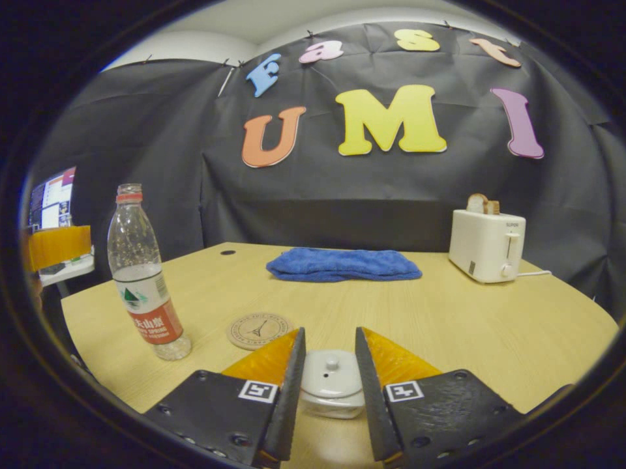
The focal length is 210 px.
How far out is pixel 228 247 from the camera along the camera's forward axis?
2.651ft

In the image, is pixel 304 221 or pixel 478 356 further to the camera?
pixel 304 221

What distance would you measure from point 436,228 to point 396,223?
131 millimetres

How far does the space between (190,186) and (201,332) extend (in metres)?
0.895

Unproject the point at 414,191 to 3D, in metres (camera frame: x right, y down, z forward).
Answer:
(0.308, -0.153, 0.578)

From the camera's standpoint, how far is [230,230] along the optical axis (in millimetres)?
933

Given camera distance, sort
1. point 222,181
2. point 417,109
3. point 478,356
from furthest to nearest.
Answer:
point 222,181, point 417,109, point 478,356

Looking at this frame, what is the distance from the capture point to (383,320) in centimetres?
28.0

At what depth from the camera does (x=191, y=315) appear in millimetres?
289

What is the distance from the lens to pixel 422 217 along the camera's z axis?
58.2cm

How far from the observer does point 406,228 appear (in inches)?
24.17

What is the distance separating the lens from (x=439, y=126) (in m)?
0.499

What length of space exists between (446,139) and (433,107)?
147 millimetres

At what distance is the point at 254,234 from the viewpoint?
87.6 centimetres

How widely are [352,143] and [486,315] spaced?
678 mm

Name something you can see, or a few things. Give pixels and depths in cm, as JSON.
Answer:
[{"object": "white teapot lid", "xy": [331, 378], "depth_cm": 8.8}, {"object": "round coaster", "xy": [259, 329], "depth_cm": 25.8}, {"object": "white toaster", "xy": [488, 245], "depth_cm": 32.1}, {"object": "blue cloth", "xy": [343, 264], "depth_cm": 48.2}]

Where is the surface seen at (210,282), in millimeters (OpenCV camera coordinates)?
(-246, 126, 446)
